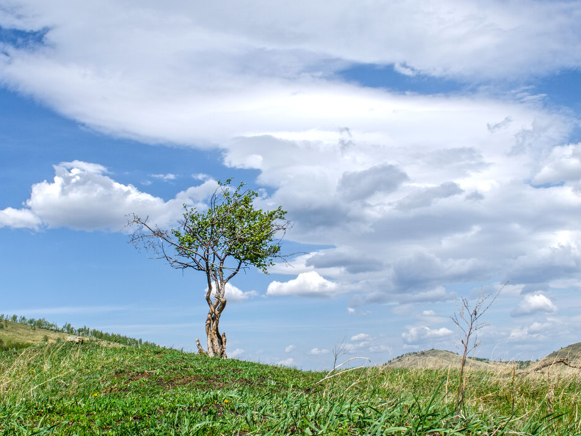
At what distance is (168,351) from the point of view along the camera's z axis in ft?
49.2

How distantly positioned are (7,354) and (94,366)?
6235 mm

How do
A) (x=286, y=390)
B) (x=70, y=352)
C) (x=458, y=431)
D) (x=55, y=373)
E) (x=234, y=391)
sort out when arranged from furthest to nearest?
1. (x=70, y=352)
2. (x=55, y=373)
3. (x=286, y=390)
4. (x=234, y=391)
5. (x=458, y=431)

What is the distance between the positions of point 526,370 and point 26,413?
10679mm

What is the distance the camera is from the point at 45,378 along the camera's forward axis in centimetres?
995

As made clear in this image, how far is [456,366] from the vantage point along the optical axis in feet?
42.1

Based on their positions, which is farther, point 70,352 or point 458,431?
point 70,352

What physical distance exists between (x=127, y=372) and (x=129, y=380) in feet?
3.40

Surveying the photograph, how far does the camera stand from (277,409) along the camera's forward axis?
421 cm

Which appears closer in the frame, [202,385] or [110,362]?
[202,385]

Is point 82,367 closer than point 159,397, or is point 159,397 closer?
point 159,397

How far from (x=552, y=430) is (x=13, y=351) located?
1671cm

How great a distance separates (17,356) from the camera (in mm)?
14248

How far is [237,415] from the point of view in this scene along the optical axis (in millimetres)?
4306

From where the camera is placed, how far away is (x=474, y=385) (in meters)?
9.86

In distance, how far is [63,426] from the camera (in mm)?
4337

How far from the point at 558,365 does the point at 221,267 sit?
453 inches

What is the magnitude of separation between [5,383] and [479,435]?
26.5ft

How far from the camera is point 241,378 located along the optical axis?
388 inches

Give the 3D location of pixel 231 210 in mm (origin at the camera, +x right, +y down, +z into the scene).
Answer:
(-2479, -296, 18367)

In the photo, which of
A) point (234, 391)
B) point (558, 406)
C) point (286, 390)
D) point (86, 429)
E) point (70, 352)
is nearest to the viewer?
point (86, 429)

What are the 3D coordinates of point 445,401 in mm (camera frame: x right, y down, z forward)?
(1736, 2071, 5171)

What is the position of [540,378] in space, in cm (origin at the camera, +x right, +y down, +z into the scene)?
(569, 368, 1065)
